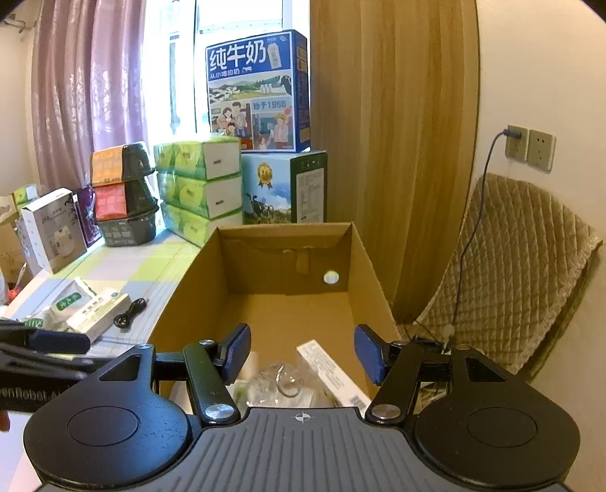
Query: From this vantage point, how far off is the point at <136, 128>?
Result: 130.1 cm
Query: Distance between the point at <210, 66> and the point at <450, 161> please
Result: 69.9 cm
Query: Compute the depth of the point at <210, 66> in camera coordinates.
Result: 52.4 cm
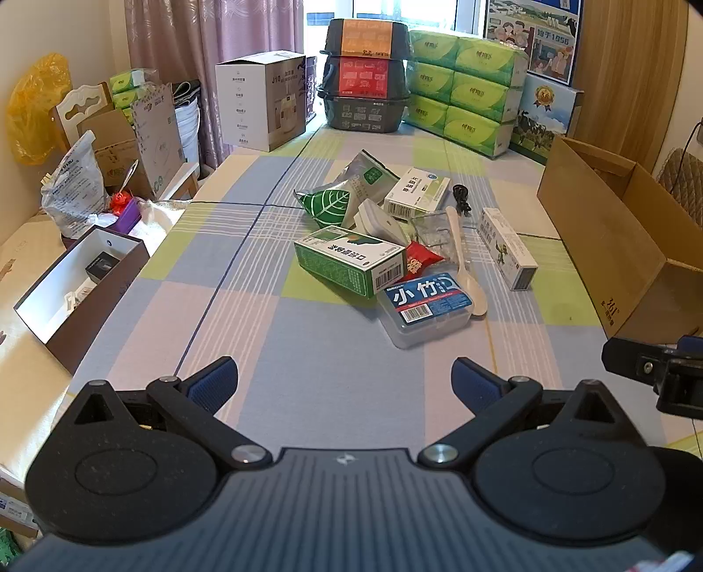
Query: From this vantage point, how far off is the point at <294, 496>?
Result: 4.8 cm
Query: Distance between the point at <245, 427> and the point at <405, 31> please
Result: 74.5 cm
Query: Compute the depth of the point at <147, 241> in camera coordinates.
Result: 84.6 cm
